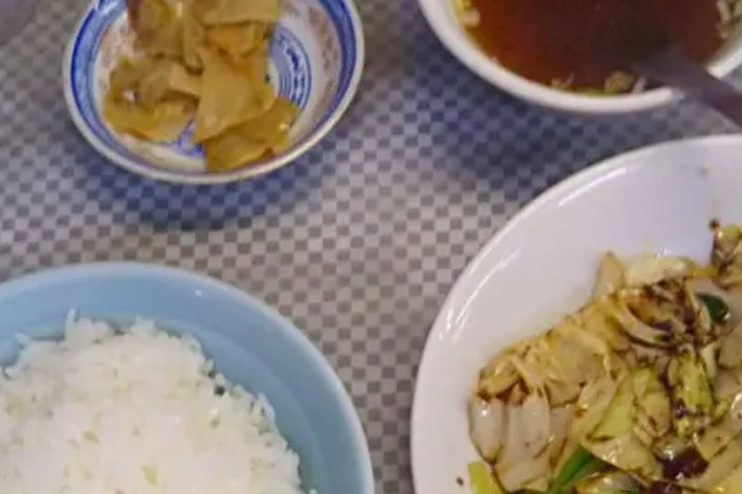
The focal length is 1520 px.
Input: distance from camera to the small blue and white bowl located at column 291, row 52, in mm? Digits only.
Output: 544
